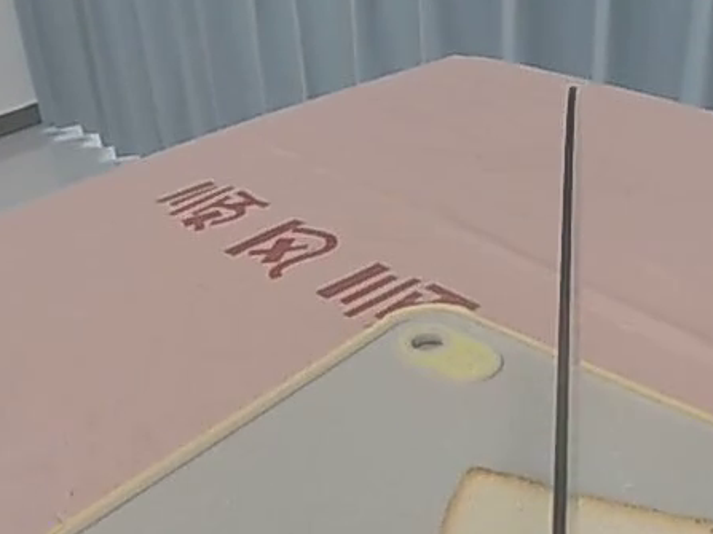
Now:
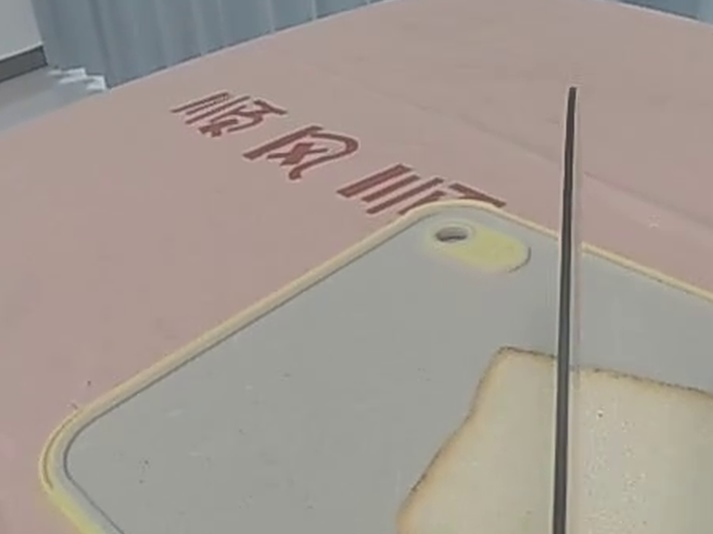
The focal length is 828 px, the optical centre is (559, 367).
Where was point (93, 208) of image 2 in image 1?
[77, 305]
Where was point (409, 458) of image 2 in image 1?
out of view
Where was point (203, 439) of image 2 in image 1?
out of view
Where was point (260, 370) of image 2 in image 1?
[237, 485]
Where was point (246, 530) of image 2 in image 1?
out of view
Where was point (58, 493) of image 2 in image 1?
out of view
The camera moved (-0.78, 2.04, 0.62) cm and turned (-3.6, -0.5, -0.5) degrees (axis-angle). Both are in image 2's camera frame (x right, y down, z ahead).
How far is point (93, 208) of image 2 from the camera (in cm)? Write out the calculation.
Match in image 1: (77, 305)
Lens distortion: too large to triangulate
Depth ≈ 35.0 cm
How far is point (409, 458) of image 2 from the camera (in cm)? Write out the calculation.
Match in image 1: out of view, so can't triangulate
Depth ≈ 22.6 cm
